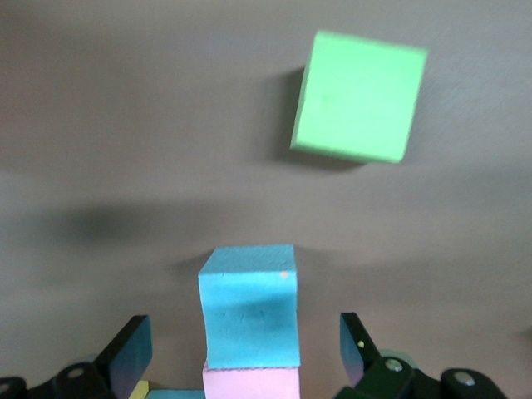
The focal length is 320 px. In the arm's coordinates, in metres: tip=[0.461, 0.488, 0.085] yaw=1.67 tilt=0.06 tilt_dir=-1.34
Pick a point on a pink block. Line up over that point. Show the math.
Pink block: at (270, 382)
Spot straight below the gripper: (250, 302)
Gap right in the picture ~ 0.010 m
Gap up in the picture ~ -0.050 m
Picture right, in the arm's axes = (cos(yaw), sin(yaw)) = (cos(1.67), sin(1.67)) = (-0.099, 0.995)
Picture up, in the arm's axes = (-sin(yaw), cos(yaw)) = (-0.995, -0.099)
Move = gap right * picture right + gap up * picture up = 0.010 * (-0.099, 0.995) + (-0.050) * (-0.995, -0.099) = (0.049, 0.015) m
New position = tip + move = (0.461, 0.488) + (0.049, 0.015) = (0.510, 0.503) m
Length of the move = sqrt(0.049**2 + 0.015**2) = 0.051 m
Lined up before the move (within 0.02 m)? 0.051 >= 0.02, so no
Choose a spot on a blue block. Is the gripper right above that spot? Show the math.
Blue block: at (248, 283)
Spot straight below the gripper: (250, 302)
Gap right in the picture ~ -0.001 m
Gap up in the picture ~ 0.012 m
Picture right, in the arm's axes = (cos(yaw), sin(yaw)) = (cos(1.67), sin(1.67)) = (-0.099, 0.995)
Picture up, in the arm's axes = (-sin(yaw), cos(yaw)) = (-0.995, -0.099)
Move = gap right * picture right + gap up * picture up = -0.001 * (-0.099, 0.995) + 0.012 * (-0.995, -0.099) = (-0.012, -0.002) m
New position = tip + move = (0.461, 0.488) + (-0.012, -0.002) = (0.449, 0.486) m
Length of the move = sqrt((-0.012)**2 + (-0.002)**2) = 0.012 m
Lined up (within 0.02 m)? 0.012 < 0.02, so yes
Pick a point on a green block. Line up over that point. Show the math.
Green block: at (361, 85)
Spot straight below the gripper: (250, 302)
Gap right in the picture ~ 0.061 m
Gap up in the picture ~ 0.120 m
Picture right, in the arm's axes = (cos(yaw), sin(yaw)) = (cos(1.67), sin(1.67)) = (-0.099, 0.995)
Picture up, in the arm's axes = (-sin(yaw), cos(yaw)) = (-0.995, -0.099)
Move = gap right * picture right + gap up * picture up = 0.061 * (-0.099, 0.995) + 0.120 * (-0.995, -0.099) = (-0.125, 0.049) m
New position = tip + move = (0.461, 0.488) + (-0.125, 0.049) = (0.336, 0.537) m
Length of the move = sqrt((-0.125)**2 + 0.049**2) = 0.134 m
Lined up before the move (within 0.02 m)? 0.134 >= 0.02, so no
